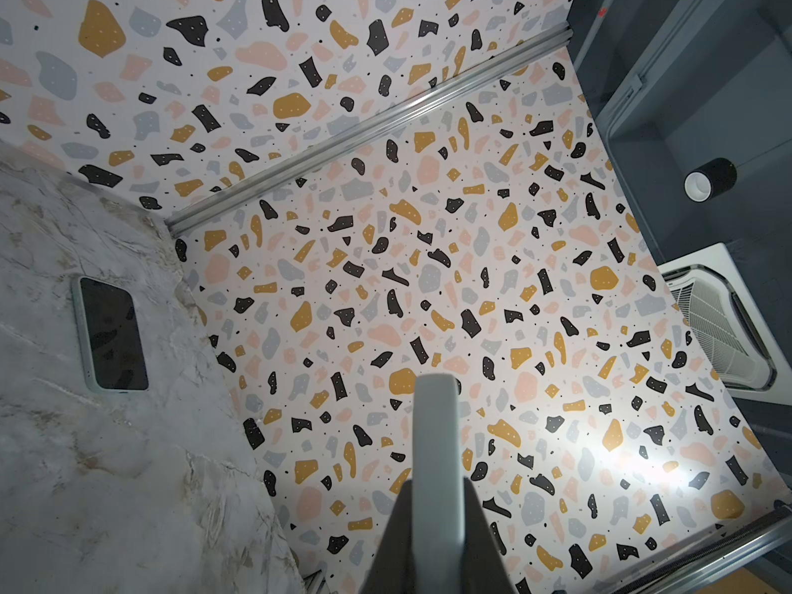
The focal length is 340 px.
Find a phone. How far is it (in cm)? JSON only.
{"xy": [110, 342], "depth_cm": 43.5}
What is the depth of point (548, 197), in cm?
77.6
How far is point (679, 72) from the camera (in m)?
2.270
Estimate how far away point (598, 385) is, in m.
0.745
